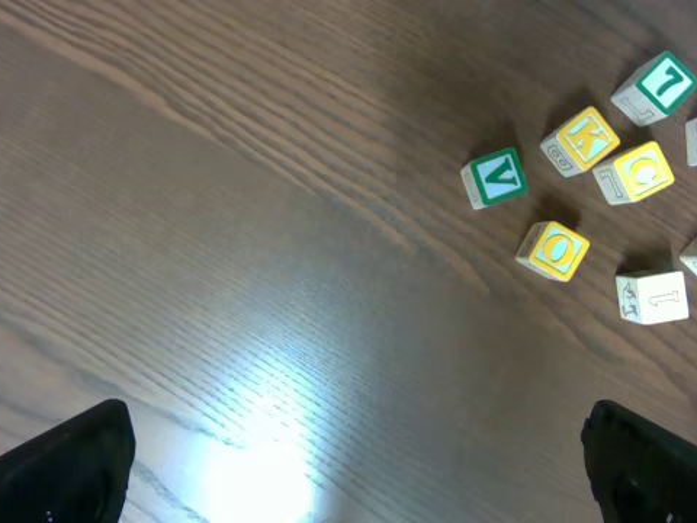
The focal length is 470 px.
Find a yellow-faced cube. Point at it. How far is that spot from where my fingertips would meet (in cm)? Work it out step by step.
Where the fingertips would meet: pixel (348, 429), depth ≈ 9.5 cm
Yellow-faced cube: pixel (632, 175), depth ≈ 29.3 cm
Forward = object depth - fingertip depth = 29.3 - 9.5 = 19.8 cm
Right of the fingertips ≈ 17.6 cm
Down from the fingertips ≈ -8.8 cm
Straight-line distance = √(forward² + right² + down²) = √(19.8² + 17.6² + (-8.8)²) = 27.9 cm
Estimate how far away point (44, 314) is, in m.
0.340
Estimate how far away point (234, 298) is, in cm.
33.5
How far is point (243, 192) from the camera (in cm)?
33.2
